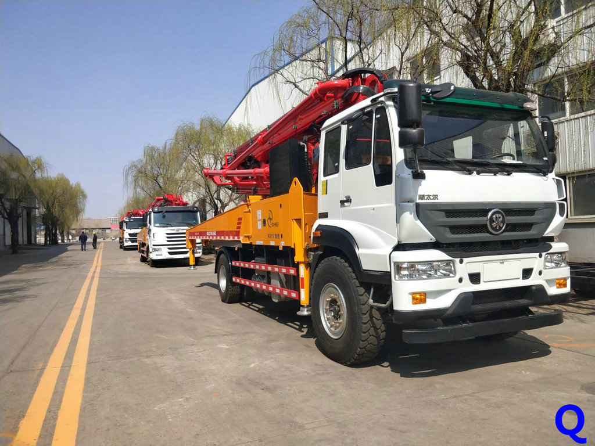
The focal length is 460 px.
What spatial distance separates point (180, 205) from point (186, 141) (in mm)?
4504

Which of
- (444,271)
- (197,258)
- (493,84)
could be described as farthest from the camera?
(197,258)

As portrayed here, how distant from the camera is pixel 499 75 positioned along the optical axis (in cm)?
765

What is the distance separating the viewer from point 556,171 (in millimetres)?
11742

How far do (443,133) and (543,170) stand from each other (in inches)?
51.1

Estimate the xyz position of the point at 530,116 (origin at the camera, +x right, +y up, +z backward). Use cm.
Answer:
(268, 123, -528)

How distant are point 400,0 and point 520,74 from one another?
9.30 ft

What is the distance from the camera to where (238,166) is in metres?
10.4

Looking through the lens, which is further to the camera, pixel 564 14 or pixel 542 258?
pixel 564 14

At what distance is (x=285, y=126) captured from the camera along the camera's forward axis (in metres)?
7.55

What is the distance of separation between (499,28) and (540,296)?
16.8ft

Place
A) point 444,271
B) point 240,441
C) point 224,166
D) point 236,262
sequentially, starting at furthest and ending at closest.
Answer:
1. point 224,166
2. point 236,262
3. point 444,271
4. point 240,441

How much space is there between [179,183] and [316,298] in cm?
2211

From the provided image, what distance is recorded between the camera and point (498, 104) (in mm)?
5090

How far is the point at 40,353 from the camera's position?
6.08 metres

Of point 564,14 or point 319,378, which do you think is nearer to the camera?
point 319,378

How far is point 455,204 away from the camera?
4.42m

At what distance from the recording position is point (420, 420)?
3.67 metres

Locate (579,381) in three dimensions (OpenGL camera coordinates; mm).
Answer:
(2759, -1551, -4496)

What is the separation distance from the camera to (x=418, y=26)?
324 inches

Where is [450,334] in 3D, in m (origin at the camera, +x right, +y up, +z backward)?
(1.44, -1.05, -4.31)

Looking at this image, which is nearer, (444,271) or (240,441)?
(240,441)

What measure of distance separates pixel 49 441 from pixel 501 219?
4.44 m
